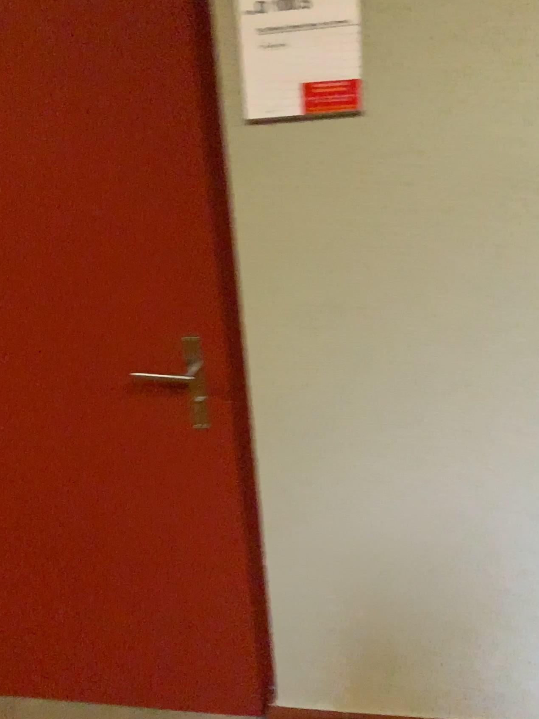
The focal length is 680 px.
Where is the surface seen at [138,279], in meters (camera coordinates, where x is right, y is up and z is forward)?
(-0.28, 0.17, 1.43)

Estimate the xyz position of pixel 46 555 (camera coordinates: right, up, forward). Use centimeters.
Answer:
(-58, -51, 176)

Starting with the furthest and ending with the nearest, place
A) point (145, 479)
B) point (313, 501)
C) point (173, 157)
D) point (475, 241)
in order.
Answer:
point (145, 479)
point (313, 501)
point (173, 157)
point (475, 241)

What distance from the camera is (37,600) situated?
1.82 meters

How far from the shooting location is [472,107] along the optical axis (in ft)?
3.82

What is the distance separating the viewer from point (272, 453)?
4.95 feet

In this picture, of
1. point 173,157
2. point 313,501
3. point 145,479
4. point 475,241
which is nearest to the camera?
point 475,241

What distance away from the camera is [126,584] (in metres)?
1.74

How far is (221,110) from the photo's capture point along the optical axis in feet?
4.22

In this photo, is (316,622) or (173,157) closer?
(173,157)

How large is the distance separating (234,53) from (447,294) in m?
0.60

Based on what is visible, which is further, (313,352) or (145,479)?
(145,479)

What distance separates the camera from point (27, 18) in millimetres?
1289

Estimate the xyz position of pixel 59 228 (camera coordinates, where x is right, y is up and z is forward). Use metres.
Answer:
(-0.44, 0.28, 1.43)

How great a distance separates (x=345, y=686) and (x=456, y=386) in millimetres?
844

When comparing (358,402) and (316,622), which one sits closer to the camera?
(358,402)

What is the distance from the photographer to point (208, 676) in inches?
71.0

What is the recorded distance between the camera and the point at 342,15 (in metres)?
1.15

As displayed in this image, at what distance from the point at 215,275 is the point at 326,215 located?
0.27m

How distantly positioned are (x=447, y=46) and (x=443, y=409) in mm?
675

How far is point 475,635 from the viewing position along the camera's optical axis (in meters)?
1.55

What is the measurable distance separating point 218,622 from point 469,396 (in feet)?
2.91

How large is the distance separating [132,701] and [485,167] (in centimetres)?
165
